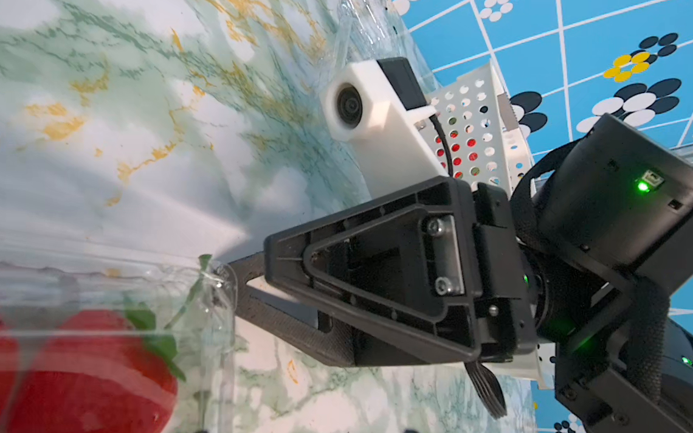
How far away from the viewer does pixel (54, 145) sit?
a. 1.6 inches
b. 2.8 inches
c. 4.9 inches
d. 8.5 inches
c
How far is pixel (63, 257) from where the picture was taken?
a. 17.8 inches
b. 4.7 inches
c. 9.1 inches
b
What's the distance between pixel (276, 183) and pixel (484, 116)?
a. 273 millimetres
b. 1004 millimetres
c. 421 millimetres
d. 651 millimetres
a
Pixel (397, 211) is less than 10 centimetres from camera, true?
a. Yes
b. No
b
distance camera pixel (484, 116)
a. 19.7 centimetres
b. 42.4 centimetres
b
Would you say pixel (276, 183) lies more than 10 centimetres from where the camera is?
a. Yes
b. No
a
